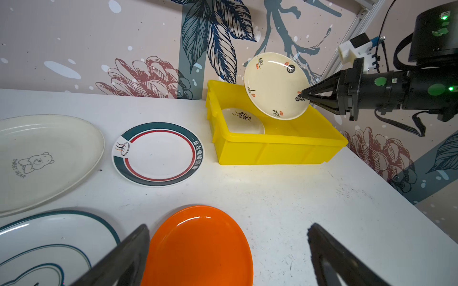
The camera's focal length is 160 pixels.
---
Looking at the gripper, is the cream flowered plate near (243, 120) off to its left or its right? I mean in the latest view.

Right

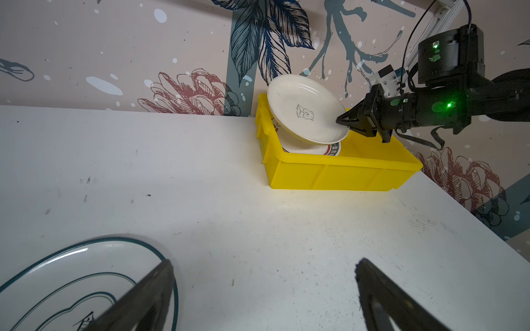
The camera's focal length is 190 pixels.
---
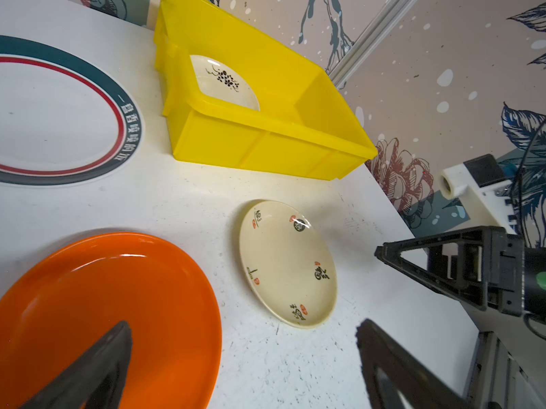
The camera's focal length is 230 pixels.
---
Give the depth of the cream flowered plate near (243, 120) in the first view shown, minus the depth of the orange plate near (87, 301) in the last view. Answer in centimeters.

34.3 cm

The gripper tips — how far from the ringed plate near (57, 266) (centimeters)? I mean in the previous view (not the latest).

27.9 cm

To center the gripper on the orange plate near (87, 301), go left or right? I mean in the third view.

Left

